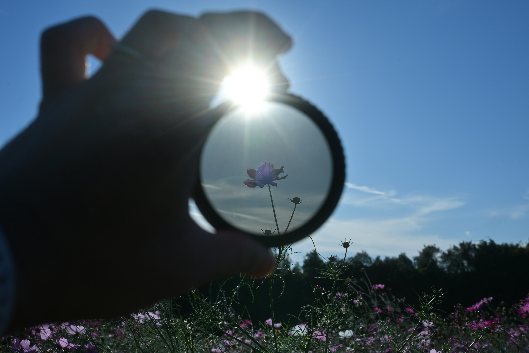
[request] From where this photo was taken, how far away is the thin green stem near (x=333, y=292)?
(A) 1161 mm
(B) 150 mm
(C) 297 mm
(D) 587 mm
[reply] D
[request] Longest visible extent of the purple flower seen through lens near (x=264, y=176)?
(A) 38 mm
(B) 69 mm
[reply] B
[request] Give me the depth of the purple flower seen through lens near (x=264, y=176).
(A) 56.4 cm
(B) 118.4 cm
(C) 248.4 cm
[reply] A
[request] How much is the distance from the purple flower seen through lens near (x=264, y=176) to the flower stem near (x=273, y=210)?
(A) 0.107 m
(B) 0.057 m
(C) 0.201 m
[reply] B
